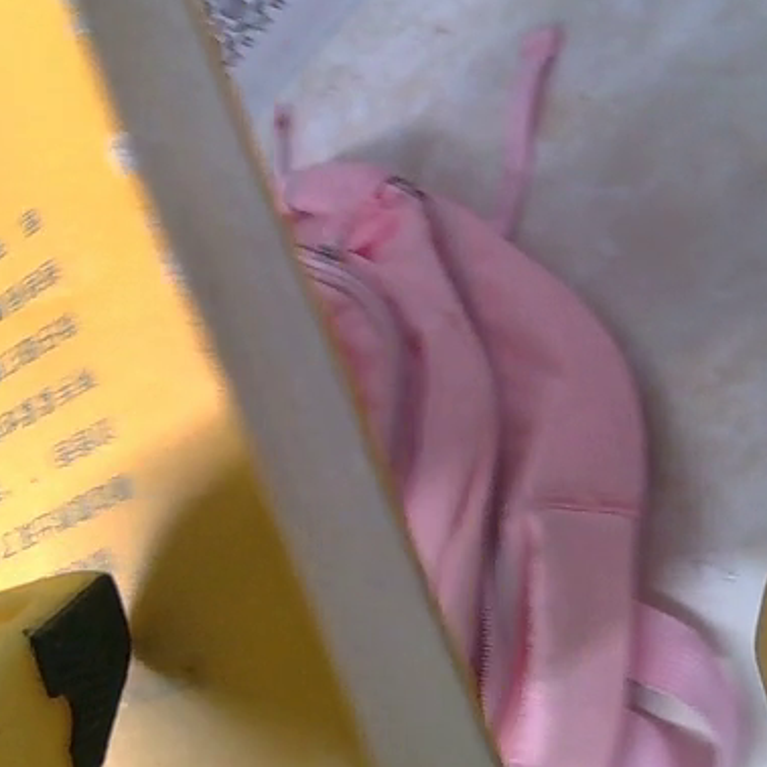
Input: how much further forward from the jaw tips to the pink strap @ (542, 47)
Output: 39.5 centimetres
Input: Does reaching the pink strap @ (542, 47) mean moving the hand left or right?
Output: right
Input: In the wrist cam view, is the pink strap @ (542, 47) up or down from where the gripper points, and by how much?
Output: 1.0 centimetres up
